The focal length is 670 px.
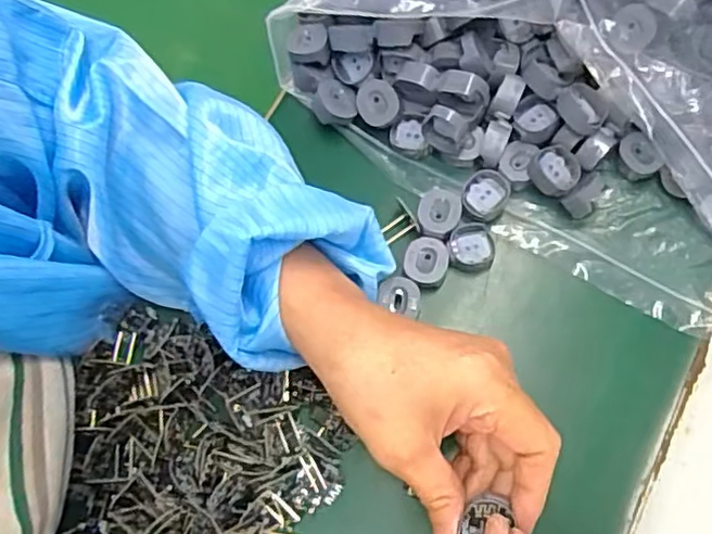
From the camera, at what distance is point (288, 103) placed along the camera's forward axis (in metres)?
0.433

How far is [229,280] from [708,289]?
0.877ft

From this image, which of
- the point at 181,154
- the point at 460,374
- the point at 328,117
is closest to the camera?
the point at 460,374

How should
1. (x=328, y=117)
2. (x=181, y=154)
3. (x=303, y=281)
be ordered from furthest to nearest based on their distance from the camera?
(x=328, y=117) > (x=181, y=154) > (x=303, y=281)

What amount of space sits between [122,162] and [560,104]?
243mm

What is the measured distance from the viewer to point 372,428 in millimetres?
294

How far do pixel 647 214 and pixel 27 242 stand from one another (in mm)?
335

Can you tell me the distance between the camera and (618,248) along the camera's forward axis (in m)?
0.382

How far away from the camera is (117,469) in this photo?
372mm

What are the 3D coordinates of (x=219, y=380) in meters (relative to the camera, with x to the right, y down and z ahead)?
(-0.073, 0.062, 0.375)

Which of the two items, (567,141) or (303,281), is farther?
(567,141)

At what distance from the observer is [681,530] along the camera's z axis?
1.102 ft

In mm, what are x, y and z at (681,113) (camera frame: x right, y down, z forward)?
(175, -83, 342)

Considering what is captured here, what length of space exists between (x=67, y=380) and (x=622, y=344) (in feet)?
0.968

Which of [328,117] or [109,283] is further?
[328,117]

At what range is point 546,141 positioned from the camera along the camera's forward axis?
387 millimetres

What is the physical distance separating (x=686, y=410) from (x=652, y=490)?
47 mm

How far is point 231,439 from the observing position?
361mm

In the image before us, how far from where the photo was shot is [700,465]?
34.1cm

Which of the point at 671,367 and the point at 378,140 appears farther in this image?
the point at 378,140

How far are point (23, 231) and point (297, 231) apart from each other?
13.0 centimetres

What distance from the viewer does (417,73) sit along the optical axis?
38.3cm

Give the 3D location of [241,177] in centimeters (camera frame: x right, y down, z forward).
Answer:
(-5.9, -4.7, 35.5)
